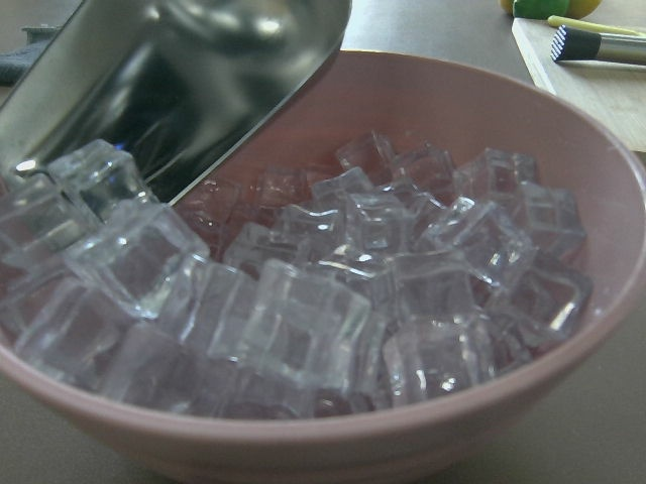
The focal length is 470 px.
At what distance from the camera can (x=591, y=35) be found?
43.8 cm

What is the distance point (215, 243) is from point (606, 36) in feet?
1.45

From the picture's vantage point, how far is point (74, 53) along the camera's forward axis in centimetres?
18.3

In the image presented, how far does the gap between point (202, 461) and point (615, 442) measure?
169 millimetres

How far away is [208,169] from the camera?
0.20 metres

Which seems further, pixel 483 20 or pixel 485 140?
pixel 483 20

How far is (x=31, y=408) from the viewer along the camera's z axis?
18.6 centimetres

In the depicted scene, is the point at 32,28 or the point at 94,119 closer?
the point at 94,119

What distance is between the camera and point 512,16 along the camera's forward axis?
0.64m

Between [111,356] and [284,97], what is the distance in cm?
12.6

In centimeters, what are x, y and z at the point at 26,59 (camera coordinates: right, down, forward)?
(-27.7, -17.3, 43.5)

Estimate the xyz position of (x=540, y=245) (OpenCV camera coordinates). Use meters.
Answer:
(0.068, 0.000, 0.147)

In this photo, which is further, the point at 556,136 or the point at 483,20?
the point at 483,20

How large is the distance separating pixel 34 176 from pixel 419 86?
0.16 metres

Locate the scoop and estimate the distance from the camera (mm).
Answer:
(173, 81), 194 mm

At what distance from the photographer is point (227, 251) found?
0.625ft

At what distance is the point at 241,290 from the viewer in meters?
0.13

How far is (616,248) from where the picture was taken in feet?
0.42
